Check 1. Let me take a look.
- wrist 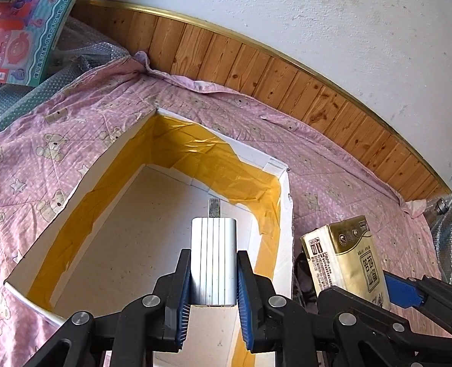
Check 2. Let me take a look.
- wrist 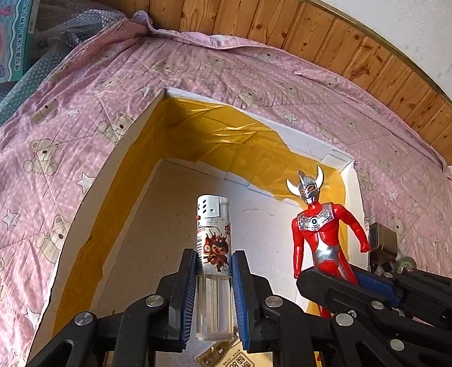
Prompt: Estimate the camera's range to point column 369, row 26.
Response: Around 411 millimetres.

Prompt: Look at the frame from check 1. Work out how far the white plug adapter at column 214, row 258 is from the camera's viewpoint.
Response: Depth: 102 millimetres.

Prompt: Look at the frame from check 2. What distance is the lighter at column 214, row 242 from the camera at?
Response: It's 121 millimetres away.

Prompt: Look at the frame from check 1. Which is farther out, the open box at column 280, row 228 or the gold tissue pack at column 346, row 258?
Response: The open box is further.

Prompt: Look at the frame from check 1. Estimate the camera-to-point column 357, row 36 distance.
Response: That's 522 millimetres.

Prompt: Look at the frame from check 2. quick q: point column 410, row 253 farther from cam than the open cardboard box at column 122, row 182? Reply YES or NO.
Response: YES.

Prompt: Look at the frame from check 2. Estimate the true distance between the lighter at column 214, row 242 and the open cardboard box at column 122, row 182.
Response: Roughly 123 millimetres in a straight line.

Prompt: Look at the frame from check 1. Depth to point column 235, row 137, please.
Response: 589 millimetres or so.

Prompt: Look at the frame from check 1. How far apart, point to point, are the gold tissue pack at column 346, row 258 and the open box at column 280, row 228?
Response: Estimated: 176 millimetres.

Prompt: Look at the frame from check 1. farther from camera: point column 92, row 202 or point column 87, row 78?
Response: Point column 87, row 78 is more distant.

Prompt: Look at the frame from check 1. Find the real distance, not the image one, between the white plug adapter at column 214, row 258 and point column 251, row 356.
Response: About 166 millimetres apart.

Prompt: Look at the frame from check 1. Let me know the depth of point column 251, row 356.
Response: Around 186 millimetres.

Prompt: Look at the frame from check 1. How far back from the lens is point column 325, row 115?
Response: Around 703 millimetres.

